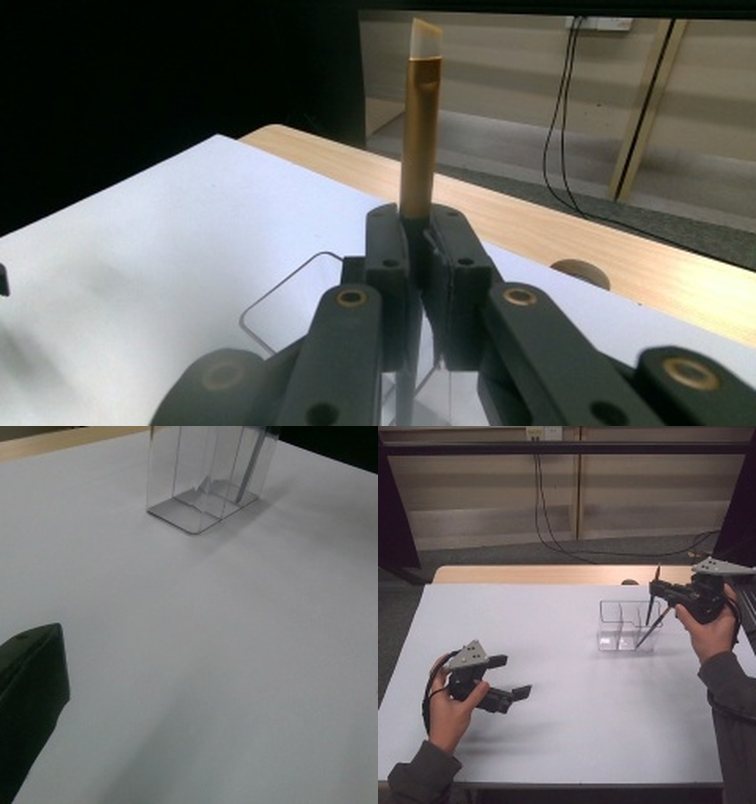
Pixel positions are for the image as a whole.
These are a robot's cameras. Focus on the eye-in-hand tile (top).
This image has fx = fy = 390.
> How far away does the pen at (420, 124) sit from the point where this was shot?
It's about 9.0 cm away.
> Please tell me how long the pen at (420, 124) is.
About 4.6 cm.
